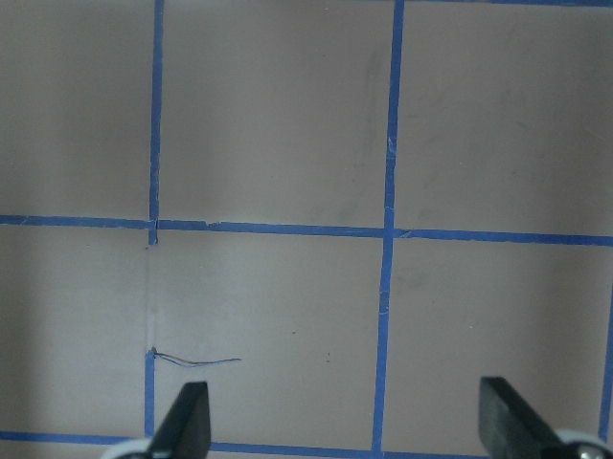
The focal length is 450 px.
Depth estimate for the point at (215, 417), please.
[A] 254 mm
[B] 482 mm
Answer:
B
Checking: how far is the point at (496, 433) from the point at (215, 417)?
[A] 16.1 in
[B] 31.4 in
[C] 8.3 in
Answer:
A
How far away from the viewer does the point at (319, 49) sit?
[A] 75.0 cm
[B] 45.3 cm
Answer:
B
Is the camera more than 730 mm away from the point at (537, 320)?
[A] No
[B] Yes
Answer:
A
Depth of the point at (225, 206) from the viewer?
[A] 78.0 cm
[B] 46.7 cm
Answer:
B
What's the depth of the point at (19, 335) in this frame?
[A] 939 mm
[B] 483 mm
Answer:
B
